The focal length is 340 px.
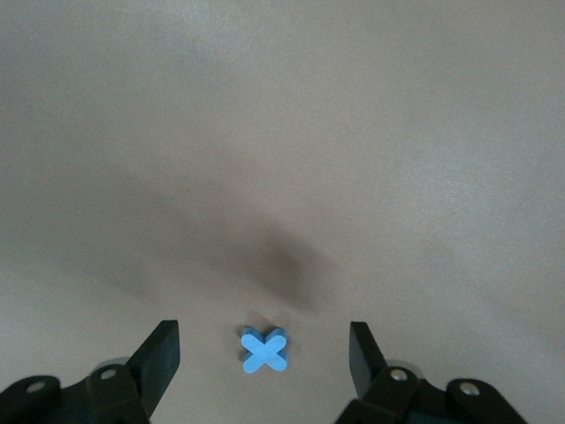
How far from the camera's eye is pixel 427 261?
0.178 m

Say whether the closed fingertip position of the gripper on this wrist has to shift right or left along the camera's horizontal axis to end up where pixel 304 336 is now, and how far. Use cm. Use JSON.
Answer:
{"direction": "right", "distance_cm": 2.1}

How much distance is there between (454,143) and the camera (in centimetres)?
16.5

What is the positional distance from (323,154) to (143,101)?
0.090 m

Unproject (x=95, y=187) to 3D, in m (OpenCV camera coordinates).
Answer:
(-0.096, -0.014, 0.172)

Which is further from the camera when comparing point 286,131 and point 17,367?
point 17,367

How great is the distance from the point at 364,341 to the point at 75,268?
15.3 centimetres

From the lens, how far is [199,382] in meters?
0.196

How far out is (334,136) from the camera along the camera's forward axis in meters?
0.165

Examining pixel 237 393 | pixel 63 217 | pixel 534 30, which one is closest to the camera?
pixel 534 30

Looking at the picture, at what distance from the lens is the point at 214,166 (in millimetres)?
169

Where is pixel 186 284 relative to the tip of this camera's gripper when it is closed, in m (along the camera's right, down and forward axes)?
(-0.042, -0.025, 0.019)

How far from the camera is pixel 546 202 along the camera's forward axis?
17.1 centimetres

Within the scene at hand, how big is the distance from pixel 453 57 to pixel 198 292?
171 mm

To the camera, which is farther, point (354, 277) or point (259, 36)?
point (354, 277)

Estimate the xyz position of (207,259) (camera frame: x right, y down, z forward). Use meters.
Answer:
(-0.041, 0.023, 0.180)

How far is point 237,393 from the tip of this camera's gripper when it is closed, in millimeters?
55

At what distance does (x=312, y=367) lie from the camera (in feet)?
0.631

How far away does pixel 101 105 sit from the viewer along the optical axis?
0.164 m

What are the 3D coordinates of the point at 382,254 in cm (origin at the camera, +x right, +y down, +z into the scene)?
(5.1, 2.0, 17.8)

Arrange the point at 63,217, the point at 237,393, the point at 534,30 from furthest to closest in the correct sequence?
the point at 237,393 > the point at 63,217 > the point at 534,30

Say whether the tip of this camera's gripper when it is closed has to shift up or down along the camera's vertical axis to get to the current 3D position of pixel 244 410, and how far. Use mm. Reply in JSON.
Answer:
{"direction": "down", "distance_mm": 52}

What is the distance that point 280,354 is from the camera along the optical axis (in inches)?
7.26

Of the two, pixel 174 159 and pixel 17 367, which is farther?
pixel 17 367

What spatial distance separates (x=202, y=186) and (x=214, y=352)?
3.68 inches

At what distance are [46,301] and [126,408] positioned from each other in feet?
0.445

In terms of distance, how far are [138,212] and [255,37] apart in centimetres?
10.3
